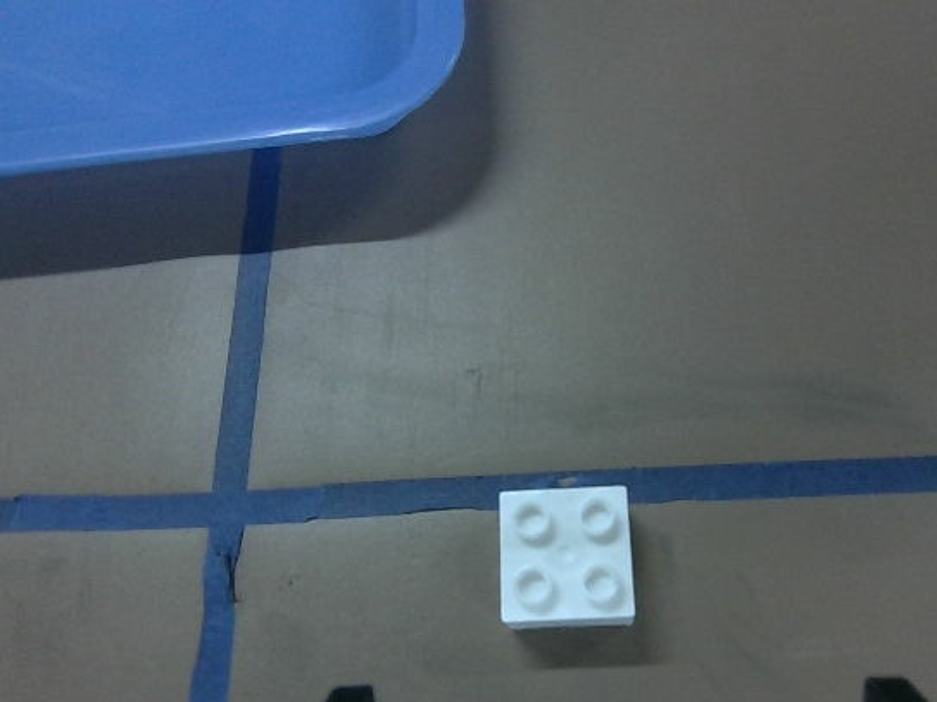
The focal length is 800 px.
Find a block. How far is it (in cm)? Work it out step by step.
Position in the image: (565, 552)
Edge pixels: (563, 489), (568, 626)
Apparent size = sqrt((568 - 563)^2 + (626 - 489)^2) = 137 px
Physical size ≈ 3.3 cm
Depth = focal length * physical size / apparent size = 800 * 3.3 / 137 = 19.3 cm
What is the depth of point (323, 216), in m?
0.255
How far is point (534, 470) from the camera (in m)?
0.225
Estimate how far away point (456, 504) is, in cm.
22.2
